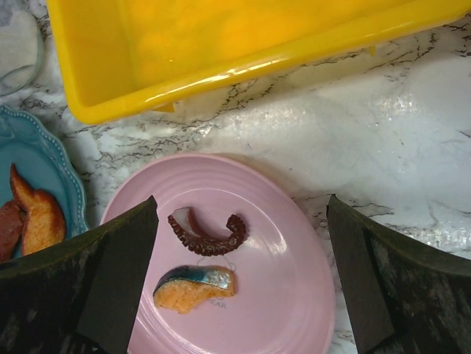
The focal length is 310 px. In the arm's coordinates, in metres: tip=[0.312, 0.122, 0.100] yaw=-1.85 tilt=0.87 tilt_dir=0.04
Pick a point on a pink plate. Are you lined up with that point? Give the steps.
Pink plate: pixel (283, 307)
Going straight down, the gripper lands at: (277, 190)
Gap right in the picture ≈ -0.001 m
Gap up in the picture ≈ -0.094 m
Picture right, in the arm's axes = (cos(yaw), sin(yaw)) = (cos(-1.85), sin(-1.85)) = (-0.276, -0.961)
Picture up, in the arm's axes = (-sin(yaw), cos(yaw)) = (0.961, -0.276)
Move = gap right × picture right + gap up × picture up = -0.001 × (-0.276, -0.961) + (-0.094) × (0.961, -0.276) = (-0.090, 0.027) m
New position = tip + move = (0.312, 0.122) + (-0.090, 0.027) = (0.222, 0.149) m
Length of the move = √((-0.090)² + 0.027²) = 0.094 m
Lined up (within 0.02 m)? 0.094 ≥ 0.02, so no
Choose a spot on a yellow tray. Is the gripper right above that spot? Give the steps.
Yellow tray: pixel (237, 63)
Going straight down, the gripper lands at: (277, 190)
Gap right in the picture ≈ -0.010 m
Gap up in the picture ≈ 0.074 m
Picture right, in the arm's axes = (cos(yaw), sin(yaw)) = (cos(-1.85), sin(-1.85)) = (-0.276, -0.961)
Picture up, in the arm's axes = (-sin(yaw), cos(yaw)) = (0.961, -0.276)
Move = gap right × picture right + gap up × picture up = -0.010 × (-0.276, -0.961) + 0.074 × (0.961, -0.276) = (0.074, -0.011) m
New position = tip + move = (0.312, 0.122) + (0.074, -0.011) = (0.386, 0.111) m
Length of the move = √(0.074² + (-0.011)²) = 0.075 m
Lined up (within 0.02 m)? 0.075 ≥ 0.02, so no
